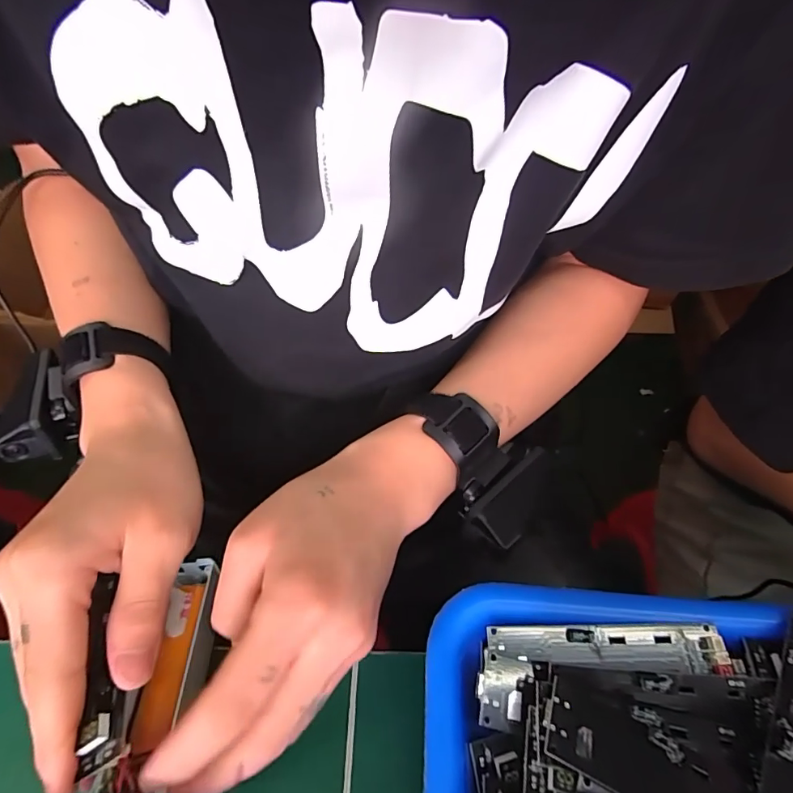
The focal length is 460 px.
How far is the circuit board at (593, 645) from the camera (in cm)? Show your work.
Edges: (486, 641), (726, 650)
Physical span ≈ 9.6 cm
Span in the image = √((726 − 486)² + (650 − 641)²) = 240 px
Distance from the camera = focal length × physical span / span in the image = 460 × 9.6 / 240 = 18.4 cm
